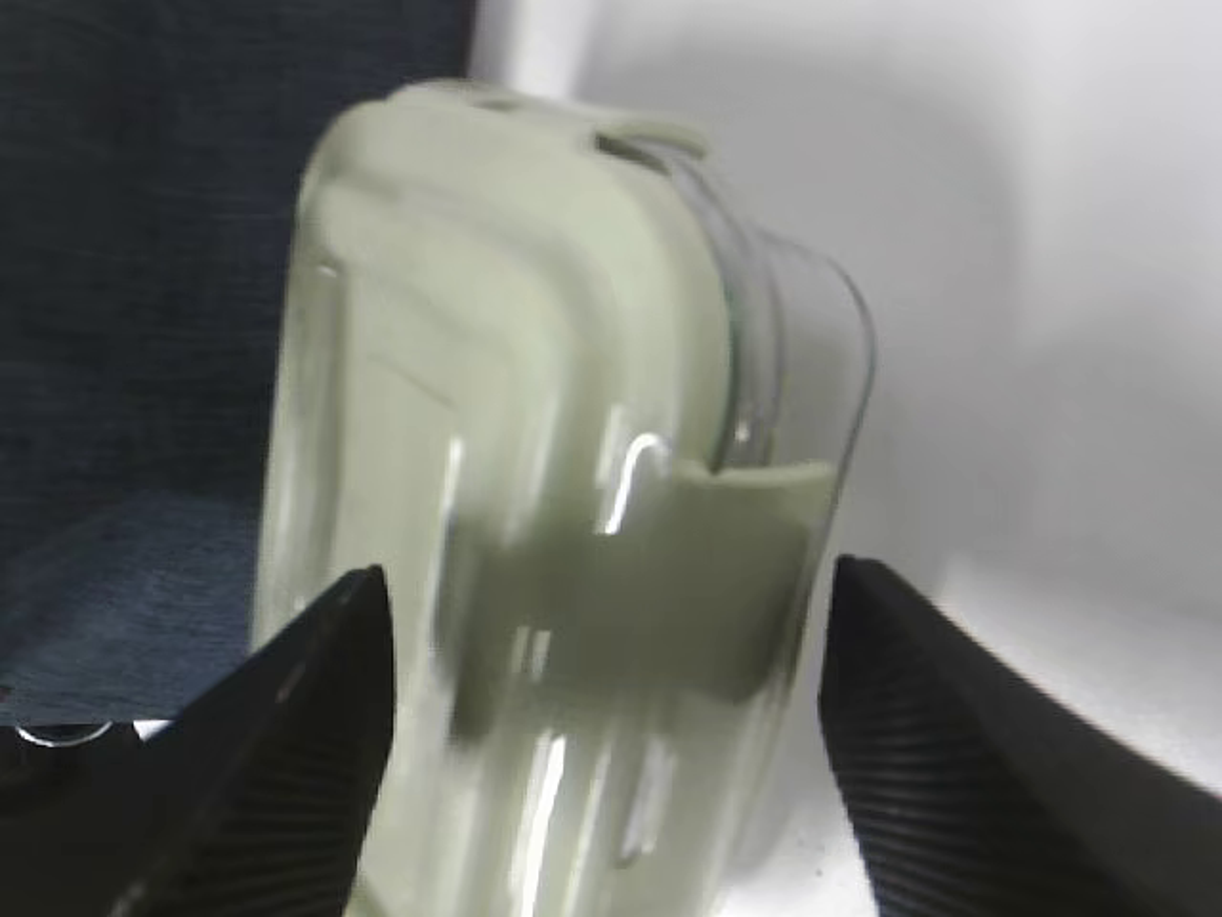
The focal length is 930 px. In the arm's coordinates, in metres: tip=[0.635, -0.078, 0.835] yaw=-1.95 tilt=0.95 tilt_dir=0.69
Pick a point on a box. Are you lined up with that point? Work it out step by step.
Box: at (556, 476)
Going straight down, the gripper lands at: (606, 620)
Offset right in the image ≈ 0.009 m (measured parallel to the ground, though from here the point appears left of the landing spot)
Offset up in the image ≈ 0.020 m
Image right, in the arm's axes = (cos(yaw), sin(yaw)) = (cos(-1.95), sin(-1.95)) = (-0.370, -0.929)
Image up, in the arm's axes = (-sin(yaw), cos(yaw)) = (0.929, -0.370)
Move = offset right × image right + offset up × image up = 0.009 × (-0.370, -0.929) + 0.020 × (0.929, -0.370) = (0.015, -0.016) m
New position = tip + move = (0.635, -0.078) + (0.015, -0.016) = (0.650, -0.094) m
Distance to move = √(0.015² + (-0.016)²) = 0.022 m
Lined up (within 0.02 m)? 0.022 ≥ 0.02, so no
